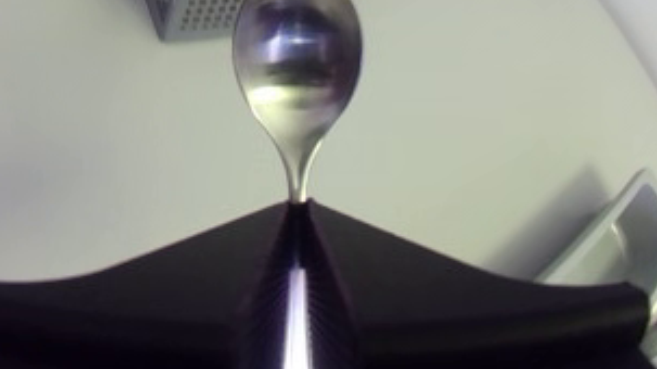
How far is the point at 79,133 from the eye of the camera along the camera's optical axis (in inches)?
9.65

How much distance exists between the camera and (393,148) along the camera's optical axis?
1.100ft

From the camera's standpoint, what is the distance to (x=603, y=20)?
566 millimetres

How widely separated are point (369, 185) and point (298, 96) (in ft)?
0.721

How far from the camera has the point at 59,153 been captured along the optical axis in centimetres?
23.7

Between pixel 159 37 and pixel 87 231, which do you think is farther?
pixel 159 37

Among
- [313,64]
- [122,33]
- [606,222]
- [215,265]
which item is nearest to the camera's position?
[215,265]

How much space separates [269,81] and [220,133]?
0.191 m

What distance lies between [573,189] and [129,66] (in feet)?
1.234

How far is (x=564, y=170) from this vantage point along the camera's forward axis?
413mm

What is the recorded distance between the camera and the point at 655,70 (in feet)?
1.917

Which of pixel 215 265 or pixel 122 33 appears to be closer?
pixel 215 265

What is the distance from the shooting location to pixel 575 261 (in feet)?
0.999

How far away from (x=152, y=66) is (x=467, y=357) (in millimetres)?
276

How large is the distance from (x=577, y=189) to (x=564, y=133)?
0.057 m

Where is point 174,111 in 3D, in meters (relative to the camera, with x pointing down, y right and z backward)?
(-0.040, -0.089, -0.275)

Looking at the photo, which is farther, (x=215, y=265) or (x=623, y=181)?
(x=623, y=181)

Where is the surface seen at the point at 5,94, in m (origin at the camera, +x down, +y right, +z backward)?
(-0.042, -0.180, -0.230)

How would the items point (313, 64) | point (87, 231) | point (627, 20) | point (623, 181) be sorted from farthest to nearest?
point (627, 20) → point (623, 181) → point (87, 231) → point (313, 64)

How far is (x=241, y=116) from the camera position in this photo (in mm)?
293

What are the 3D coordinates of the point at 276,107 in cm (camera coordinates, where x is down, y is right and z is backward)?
(-1.6, -1.1, -10.1)

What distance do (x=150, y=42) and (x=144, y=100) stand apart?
4.1 cm

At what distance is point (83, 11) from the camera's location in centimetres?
26.5
